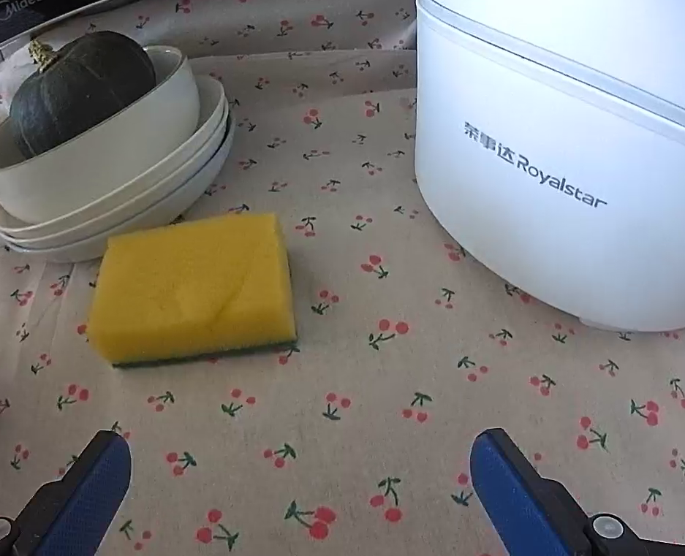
What depth would a depth sensor at the camera report for point x=620, y=507? Reply in plain English.
Approximately 136mm.
What depth would a depth sensor at the camera report for point x=464, y=207? Reply in plain English.
Approximately 203mm.
What depth would a depth sensor at the camera report for point x=625, y=293? Reply in plain English.
Approximately 167mm.
What depth would a depth sensor at the camera report for point x=138, y=462? Reply in plain English.
Approximately 155mm.
What depth would a depth sensor at the camera report for point x=512, y=372? Reply in plain English.
Approximately 180mm.
What depth would a depth sensor at the camera report for point x=602, y=122? Reply in plain English.
Approximately 128mm.
What's the distance from my viewpoint to point x=648, y=439? Reply in plain English.
154mm, roughly.
Work out how far point x=512, y=372 is from point x=620, y=507. Reply in plain English.
It's about 76mm.
